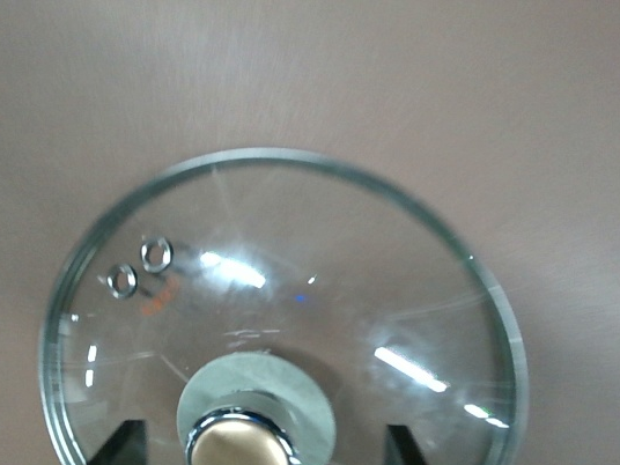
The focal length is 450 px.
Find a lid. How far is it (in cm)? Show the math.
Location: (268, 305)
Endpoints: (41, 351), (522, 351)
Size in the image = 522 - 41 = 481 px
Real size: about 24.6 cm
Distance = focal length * real size / size in the image = 450 * 24.6 / 481 = 23.0 cm
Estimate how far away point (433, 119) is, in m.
0.196
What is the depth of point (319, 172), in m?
0.205
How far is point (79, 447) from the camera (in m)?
0.248
